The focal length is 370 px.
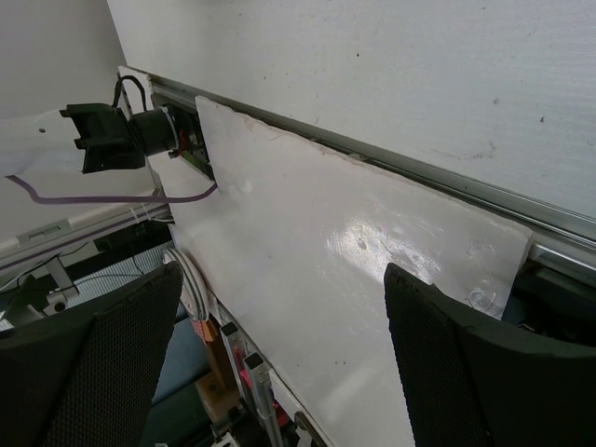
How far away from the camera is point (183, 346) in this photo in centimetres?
446.4

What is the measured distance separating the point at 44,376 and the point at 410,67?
20.0cm

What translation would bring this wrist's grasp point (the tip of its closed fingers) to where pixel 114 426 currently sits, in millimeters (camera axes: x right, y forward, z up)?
(-42, -55, -35)

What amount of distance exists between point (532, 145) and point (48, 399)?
7.41 inches

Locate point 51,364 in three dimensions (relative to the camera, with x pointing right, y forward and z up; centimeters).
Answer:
(-4.8, 7.0, -2.6)

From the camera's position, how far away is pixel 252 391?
782 millimetres

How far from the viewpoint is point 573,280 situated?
6.48 inches

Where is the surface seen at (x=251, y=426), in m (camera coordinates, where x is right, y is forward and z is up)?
(-0.118, 0.918, -0.500)

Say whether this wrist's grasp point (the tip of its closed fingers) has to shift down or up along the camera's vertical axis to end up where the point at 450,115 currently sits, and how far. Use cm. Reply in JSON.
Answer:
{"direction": "up", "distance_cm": 7.5}

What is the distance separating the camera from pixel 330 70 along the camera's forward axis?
24.4cm

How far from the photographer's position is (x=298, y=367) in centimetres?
55.3

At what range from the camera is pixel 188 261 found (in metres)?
0.869

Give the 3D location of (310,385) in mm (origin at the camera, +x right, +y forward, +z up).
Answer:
(18, 541, -232)

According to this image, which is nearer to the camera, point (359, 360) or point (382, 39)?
point (382, 39)

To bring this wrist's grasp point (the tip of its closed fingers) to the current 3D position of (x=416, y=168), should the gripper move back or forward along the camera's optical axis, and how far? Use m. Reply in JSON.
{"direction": "forward", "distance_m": 0.068}

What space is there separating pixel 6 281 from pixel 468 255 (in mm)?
1008

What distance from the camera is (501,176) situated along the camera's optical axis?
0.575 feet

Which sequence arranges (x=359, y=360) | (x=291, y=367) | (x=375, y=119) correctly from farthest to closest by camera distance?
(x=291, y=367) → (x=359, y=360) → (x=375, y=119)

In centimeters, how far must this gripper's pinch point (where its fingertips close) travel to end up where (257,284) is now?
41.4

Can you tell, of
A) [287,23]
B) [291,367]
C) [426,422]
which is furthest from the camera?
[291,367]

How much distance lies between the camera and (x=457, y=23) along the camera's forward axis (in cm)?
16.4

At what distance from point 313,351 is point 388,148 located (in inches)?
12.67

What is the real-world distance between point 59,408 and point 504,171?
189mm

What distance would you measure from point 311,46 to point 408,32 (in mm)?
84

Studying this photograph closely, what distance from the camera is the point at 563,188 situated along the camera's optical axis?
0.155 meters

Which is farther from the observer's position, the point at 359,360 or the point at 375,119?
the point at 359,360
